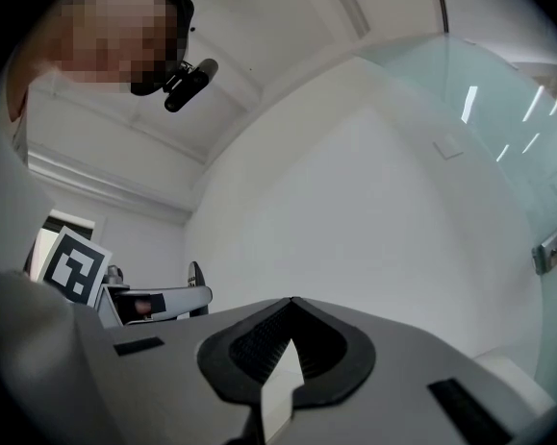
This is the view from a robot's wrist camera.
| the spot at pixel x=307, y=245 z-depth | 56 centimetres. |
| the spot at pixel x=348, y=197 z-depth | 50 centimetres. |
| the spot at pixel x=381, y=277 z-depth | 36 centimetres. |
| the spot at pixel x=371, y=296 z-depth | 37 centimetres. |
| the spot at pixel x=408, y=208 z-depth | 36 centimetres. |
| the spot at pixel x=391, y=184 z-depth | 41 centimetres. |
